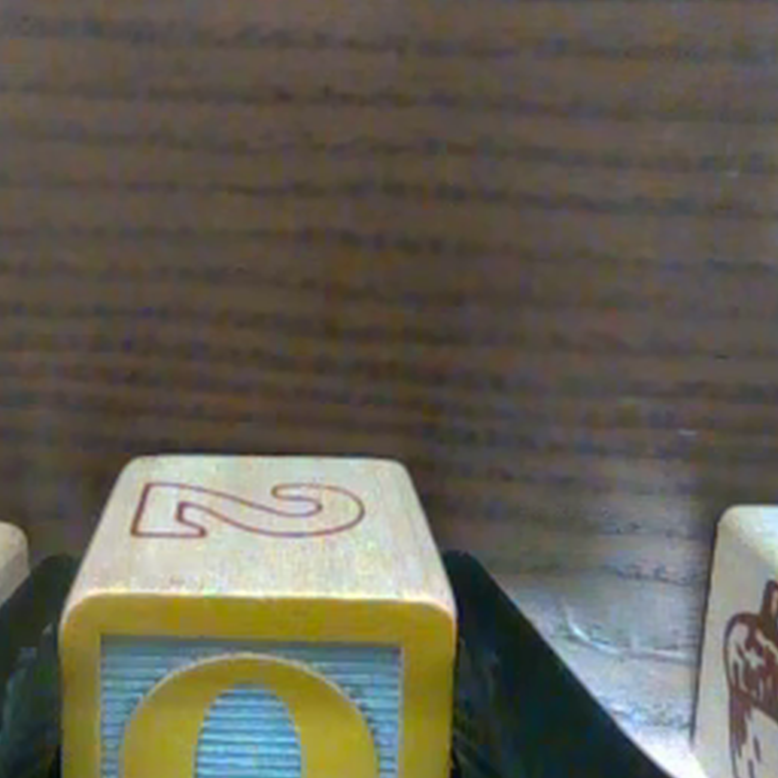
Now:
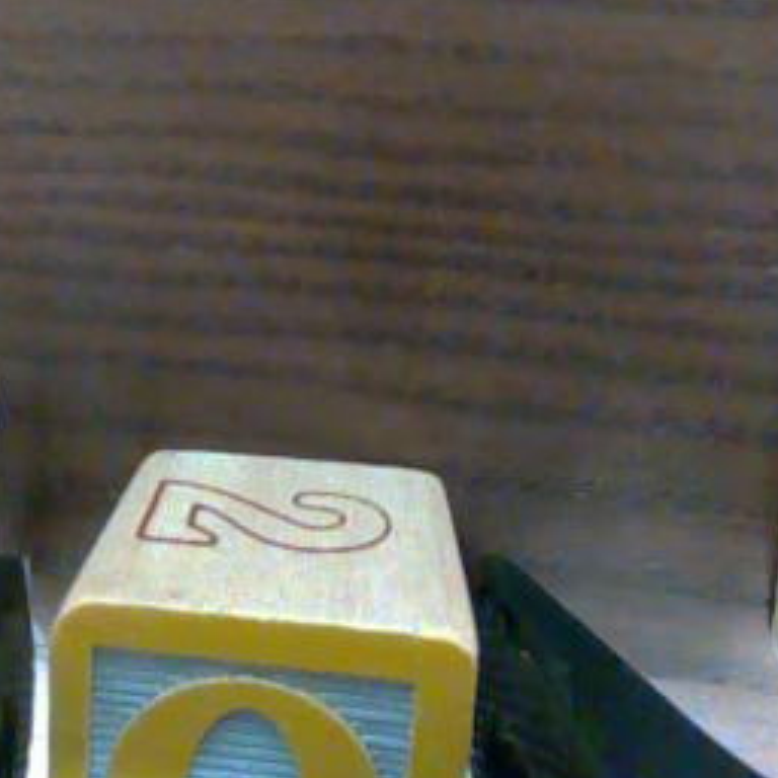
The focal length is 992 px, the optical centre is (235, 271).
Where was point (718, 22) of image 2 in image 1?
[630, 218]
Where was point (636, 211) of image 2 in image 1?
[562, 382]
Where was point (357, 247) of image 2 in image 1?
[313, 415]
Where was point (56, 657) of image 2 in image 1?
moved
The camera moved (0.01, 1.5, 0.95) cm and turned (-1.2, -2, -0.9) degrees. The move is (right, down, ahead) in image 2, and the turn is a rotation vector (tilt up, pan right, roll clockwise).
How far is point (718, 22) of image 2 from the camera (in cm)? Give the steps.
Same point in image 1: (630, 218)
Lens distortion: small
Without the rotation = (630, 218) rotated by (1.2, 2, 0.9) degrees = (672, 203)
Disparity in y = 203 - 22 = 181 px
Pixels from centre = 203 - 271 = -68 px
Depth = (focal length * move down - pixels from centre * move ahead) / disparity = (992 * 1.5 - (-68) * 0.95) / 181 = (1488 - (-64.6)) / 181 = 1552.6 / 181 = 8.6 cm
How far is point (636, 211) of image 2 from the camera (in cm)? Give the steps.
Same point in image 1: (562, 382)
Lens distortion: small
Without the rotation = (562, 382) rotated by (1.2, 2, 0.9) degrees = (598, 368)
Disparity in y = 368 - 211 = 157 px
Pixels from centre = 368 - 271 = 97 px
Depth = (focal length * move down - pixels from centre * move ahead) / disparity = (992 * 1.5 - 97 * 0.95) / 157 = (1488 - 92.15) / 157 = 1395.85 / 157 = 8.9 cm
